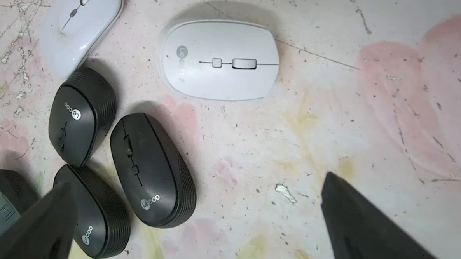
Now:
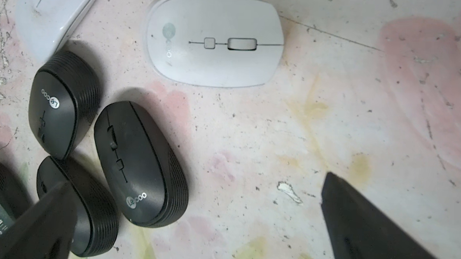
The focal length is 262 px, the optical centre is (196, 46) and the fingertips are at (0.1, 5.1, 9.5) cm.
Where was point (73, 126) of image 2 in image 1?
[92, 136]
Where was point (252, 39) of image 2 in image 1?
[253, 59]
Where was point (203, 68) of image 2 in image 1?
[211, 83]
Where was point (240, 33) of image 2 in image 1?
[243, 54]
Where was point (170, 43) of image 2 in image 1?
[183, 62]
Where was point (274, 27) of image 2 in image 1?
[271, 49]
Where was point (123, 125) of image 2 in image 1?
[138, 134]
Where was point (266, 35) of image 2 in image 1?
[264, 56]
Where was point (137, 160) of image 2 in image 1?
[151, 165]
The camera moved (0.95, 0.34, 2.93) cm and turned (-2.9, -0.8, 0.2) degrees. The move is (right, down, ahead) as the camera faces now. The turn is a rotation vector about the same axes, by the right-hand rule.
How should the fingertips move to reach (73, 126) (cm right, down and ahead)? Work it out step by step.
In image 1: (92, 136)
Lens distortion: small
Corrected for the turn = (92, 136) rotated by (2.9, 0.8, -0.2) degrees = (98, 121)
Shift in x = 98 - 73 = 25 px
Pixels from centre = 98 - 196 = -98 px
Depth = (focal length · move right - pixels from centre · move ahead) / shift = (262 · 0.95 - (-98) · 2.93) / 25 = (248.9 - (-287.14)) / 25 = 536.04 / 25 = 21.4 cm
Right of the camera ≈ -10.1 cm
Down from the camera ≈ 6.1 cm
Offset = (right, down, depth) - fingertips = (-10.1, 6.1, 21.4) - (0.1, 5.1, 9.5) = (-10.2, 1.0, 11.9) cm
Would closing now pinch that exact spot? no
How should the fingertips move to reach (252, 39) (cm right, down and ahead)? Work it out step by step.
In image 1: (253, 59)
Lens distortion: small
Corrected for the turn = (253, 59) rotated by (2.9, 0.8, -0.2) degrees = (257, 46)
Shift in y = 46 - 39 = 7 px, too small to triangulate
Depth ≈ 15.5 cm
Right of the camera = (x - centre x) · depth / focal length = (252 - 196) · 15.5 / 262 = 3.3 cm
Down from the camera = (y - centre y) · depth / focal length = (39 - 46) · 15.5 / 262 = -0.4 cm
Offset = (right, down, depth) - fingertips = (3.3, -0.4, 15.5) - (0.1, 5.1, 9.5) = (3.2, -5.5, 6.0) cm
Would closing now pinch that exact spot? no
